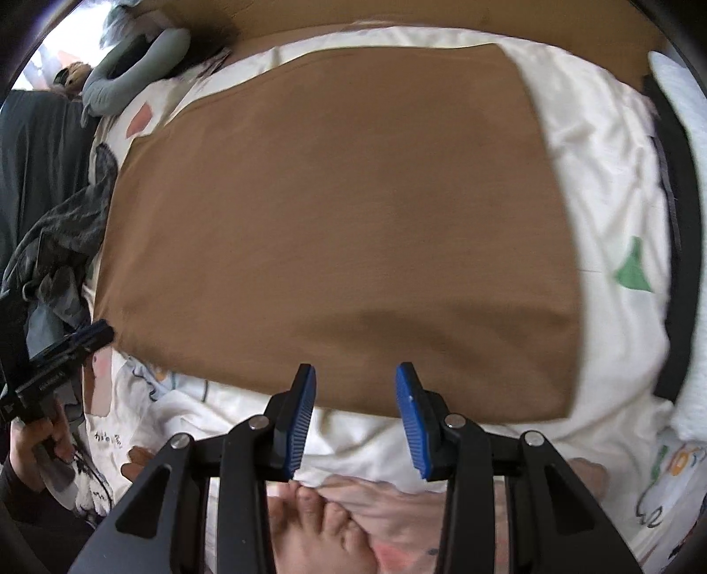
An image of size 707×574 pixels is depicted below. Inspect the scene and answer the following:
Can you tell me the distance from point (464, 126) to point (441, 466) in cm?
20.9

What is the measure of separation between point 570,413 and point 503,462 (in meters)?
0.110

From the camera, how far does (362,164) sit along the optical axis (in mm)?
184

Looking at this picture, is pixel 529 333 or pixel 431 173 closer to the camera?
pixel 529 333

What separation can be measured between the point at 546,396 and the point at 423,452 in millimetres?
111

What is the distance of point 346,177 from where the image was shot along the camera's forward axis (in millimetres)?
186

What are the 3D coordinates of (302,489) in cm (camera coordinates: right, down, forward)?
(-3.9, 14.2, 16.3)

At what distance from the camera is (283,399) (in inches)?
3.53

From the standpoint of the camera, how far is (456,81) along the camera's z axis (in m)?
0.168

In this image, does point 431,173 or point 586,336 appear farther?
point 431,173

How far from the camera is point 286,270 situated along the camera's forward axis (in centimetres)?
18.9

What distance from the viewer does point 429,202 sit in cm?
16.4

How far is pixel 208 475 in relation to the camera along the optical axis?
61 mm

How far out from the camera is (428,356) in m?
0.153

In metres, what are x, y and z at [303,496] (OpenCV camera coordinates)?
(-0.039, 0.148, 0.161)

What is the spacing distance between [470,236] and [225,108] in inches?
13.15

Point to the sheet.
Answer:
[610,186]

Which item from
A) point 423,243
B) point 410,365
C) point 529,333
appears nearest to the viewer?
point 410,365
